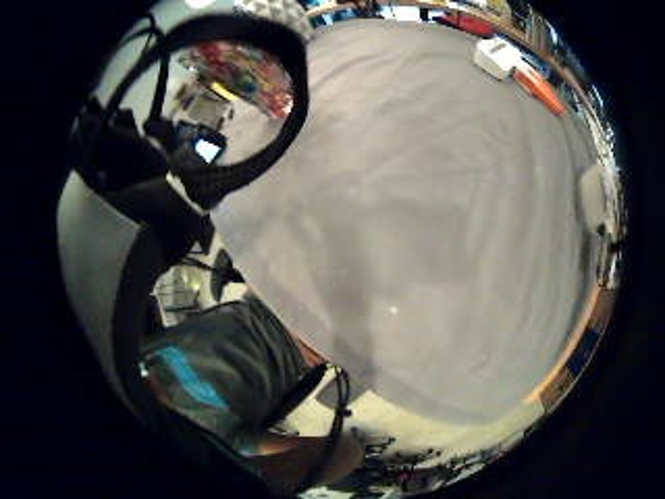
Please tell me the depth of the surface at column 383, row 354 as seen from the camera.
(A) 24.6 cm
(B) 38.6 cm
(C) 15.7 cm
(C) 15.7 cm

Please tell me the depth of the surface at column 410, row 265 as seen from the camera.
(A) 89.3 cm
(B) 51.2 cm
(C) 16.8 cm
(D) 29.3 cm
(C) 16.8 cm

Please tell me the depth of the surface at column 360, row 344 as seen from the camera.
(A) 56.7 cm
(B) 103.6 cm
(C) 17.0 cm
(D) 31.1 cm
(C) 17.0 cm

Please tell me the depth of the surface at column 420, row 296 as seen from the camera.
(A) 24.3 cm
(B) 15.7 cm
(B) 15.7 cm

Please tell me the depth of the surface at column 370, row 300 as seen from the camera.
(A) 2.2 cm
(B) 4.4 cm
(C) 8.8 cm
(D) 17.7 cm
(D) 17.7 cm

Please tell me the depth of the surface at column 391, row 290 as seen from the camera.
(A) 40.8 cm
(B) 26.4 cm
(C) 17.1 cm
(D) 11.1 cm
(C) 17.1 cm

